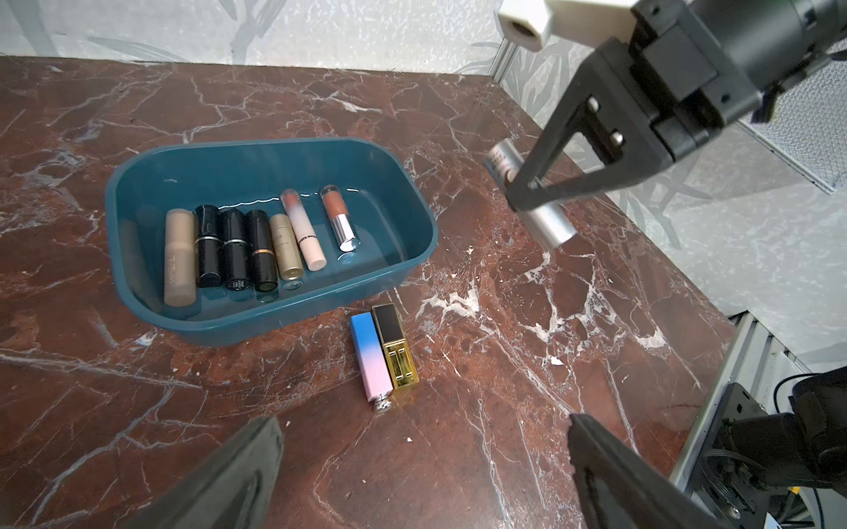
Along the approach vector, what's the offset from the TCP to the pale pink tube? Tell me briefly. Still 8.4 in.
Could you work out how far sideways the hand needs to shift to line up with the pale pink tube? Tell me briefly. Looks like 4.6 in left.
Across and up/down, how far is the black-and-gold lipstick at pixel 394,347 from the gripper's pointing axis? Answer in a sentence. The sideways and vertical offset from the gripper's axis to the black-and-gold lipstick at pixel 394,347 is 0.9 in left and 3.8 in down.
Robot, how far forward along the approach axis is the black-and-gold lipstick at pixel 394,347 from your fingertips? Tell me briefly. 5.7 in from the fingertips.
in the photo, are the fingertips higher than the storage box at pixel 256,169 No.
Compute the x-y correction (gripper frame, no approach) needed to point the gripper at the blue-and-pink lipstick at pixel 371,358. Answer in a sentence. Aligning the claw with the blue-and-pink lipstick at pixel 371,358 in the gripper's own frame takes 1.7 in left and 3.9 in down.
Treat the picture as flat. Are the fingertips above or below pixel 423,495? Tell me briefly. In the picture, the fingertips are above pixel 423,495.
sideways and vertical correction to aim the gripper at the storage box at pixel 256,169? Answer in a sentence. Jog 6.4 in left and 1.3 in up.
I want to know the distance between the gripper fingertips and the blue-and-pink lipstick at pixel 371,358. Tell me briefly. Around 6.7 in to the blue-and-pink lipstick at pixel 371,358.
